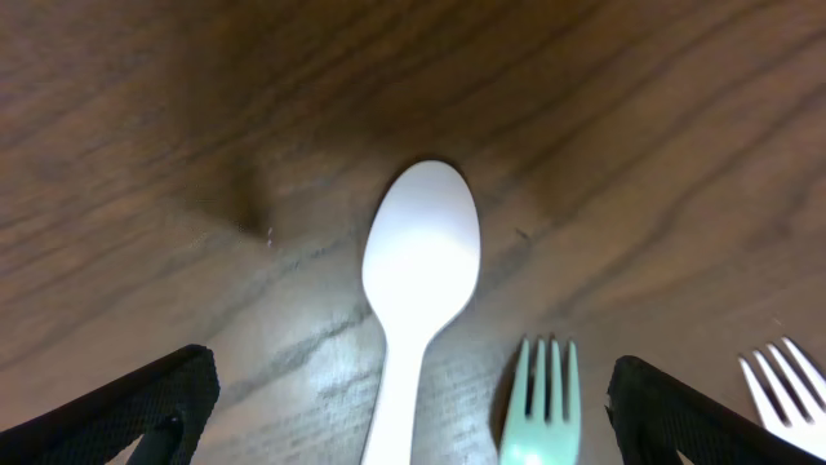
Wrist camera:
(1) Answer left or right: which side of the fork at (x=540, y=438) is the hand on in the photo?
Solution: left
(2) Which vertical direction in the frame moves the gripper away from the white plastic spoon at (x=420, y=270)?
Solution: down
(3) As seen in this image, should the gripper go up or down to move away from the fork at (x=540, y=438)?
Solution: up
